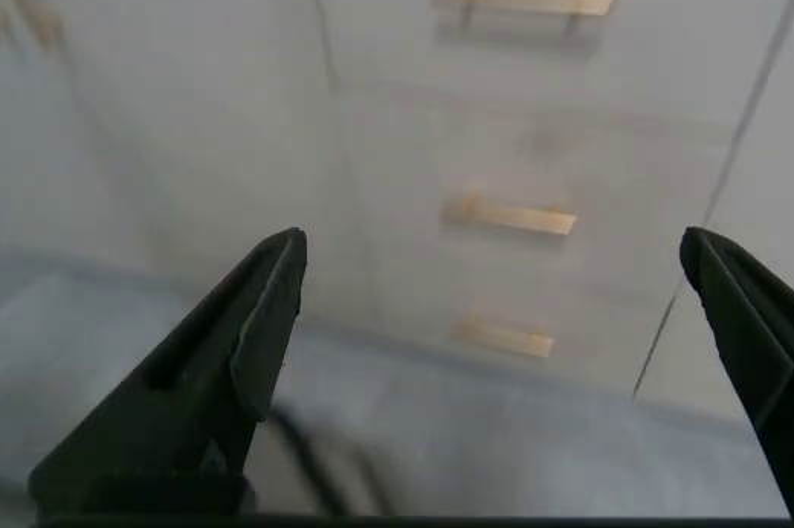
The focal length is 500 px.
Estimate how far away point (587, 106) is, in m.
0.430
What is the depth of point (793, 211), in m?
0.445
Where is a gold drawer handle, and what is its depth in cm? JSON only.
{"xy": [498, 214], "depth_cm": 54.3}
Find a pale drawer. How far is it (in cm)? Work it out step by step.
Position in the image: (661, 60)
Edge pixels: (332, 52), (764, 52)
Span in the image = 764 - 332 = 432 px
Actual span ~ 35.9 cm
Distance from the camera = focal length * actual span / span in the image = 500 * 35.9 / 432 = 41.6 cm
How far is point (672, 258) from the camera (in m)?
0.517
